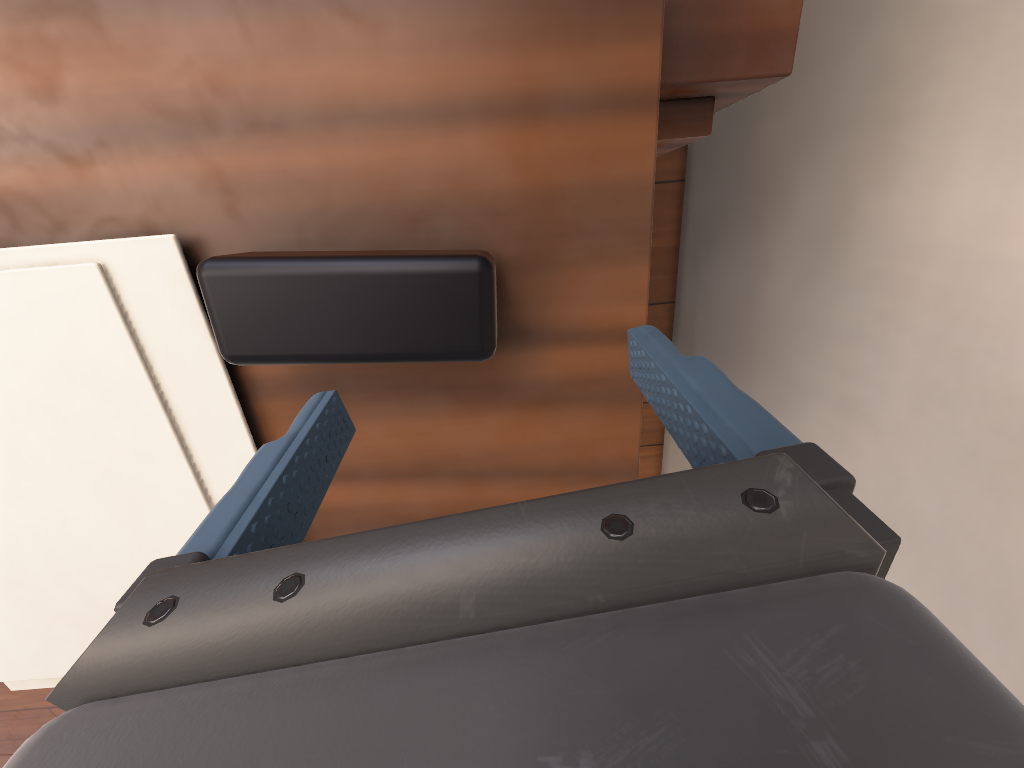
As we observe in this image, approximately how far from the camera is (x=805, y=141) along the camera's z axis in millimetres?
544

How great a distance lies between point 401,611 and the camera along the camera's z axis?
5.3cm

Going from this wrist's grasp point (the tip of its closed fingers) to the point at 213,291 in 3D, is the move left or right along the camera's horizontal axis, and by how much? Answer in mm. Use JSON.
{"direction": "left", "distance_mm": 118}

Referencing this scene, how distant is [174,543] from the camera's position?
261mm

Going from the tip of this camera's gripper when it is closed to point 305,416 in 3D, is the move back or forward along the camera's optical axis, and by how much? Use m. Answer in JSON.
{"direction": "back", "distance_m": 0.018}

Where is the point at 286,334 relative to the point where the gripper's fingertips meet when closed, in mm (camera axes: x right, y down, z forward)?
(-91, -21, 24)

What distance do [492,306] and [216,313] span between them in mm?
121

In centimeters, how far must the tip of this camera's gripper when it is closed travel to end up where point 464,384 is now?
8.7

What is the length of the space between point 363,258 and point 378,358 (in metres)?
0.044

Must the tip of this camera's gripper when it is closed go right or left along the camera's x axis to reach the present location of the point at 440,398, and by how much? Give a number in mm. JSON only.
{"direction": "left", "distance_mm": 33}

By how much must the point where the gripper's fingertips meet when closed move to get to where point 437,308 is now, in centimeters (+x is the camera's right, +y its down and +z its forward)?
(-2.3, -3.3, 2.2)

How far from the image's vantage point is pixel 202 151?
0.188 meters

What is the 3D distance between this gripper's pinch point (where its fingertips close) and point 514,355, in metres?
0.081

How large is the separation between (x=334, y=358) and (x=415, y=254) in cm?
6.1

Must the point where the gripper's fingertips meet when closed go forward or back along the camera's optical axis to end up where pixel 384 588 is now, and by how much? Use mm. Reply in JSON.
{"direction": "back", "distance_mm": 96}

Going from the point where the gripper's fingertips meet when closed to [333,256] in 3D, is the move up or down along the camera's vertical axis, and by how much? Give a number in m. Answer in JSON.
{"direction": "up", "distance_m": 0.054}

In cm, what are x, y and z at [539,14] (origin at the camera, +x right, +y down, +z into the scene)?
(1.2, -16.1, 17.2)

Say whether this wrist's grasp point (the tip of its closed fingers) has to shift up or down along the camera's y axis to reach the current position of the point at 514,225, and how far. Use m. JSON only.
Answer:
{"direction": "up", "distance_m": 0.081}

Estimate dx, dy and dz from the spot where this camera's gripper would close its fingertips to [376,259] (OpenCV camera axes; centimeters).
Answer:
(-4.8, -5.3, 1.7)

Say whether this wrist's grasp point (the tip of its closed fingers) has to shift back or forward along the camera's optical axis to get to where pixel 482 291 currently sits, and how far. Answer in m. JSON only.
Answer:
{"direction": "forward", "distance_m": 0.020}
